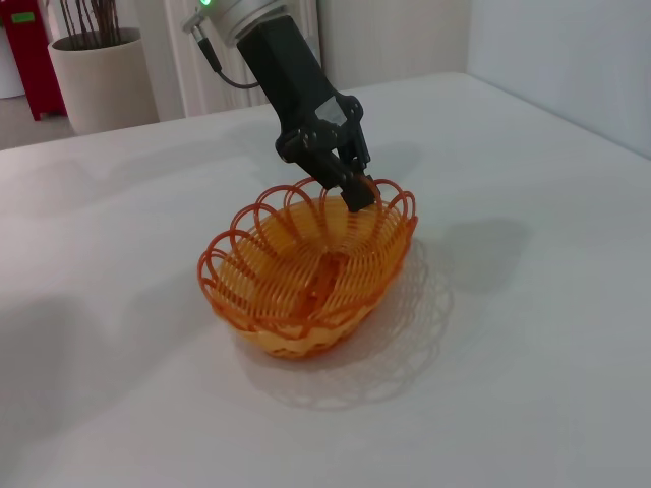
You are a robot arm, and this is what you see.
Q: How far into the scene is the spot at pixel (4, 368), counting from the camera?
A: 36.7 cm
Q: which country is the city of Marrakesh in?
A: Marrakesh is in Morocco.
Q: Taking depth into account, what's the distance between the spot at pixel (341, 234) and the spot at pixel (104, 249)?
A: 18.9 cm
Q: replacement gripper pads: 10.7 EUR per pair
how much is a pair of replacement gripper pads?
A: A pair of replacement gripper pads costs 10.7 EUR.
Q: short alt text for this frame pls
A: Robot gripper at a woven basket
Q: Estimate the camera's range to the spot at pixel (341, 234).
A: 43.5 cm
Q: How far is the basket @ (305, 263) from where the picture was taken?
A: 42.3 cm
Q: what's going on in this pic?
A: A black gripper on a robot arm is at the rim of an orange and yellow woven basket on a white surface, with a planter in the background.
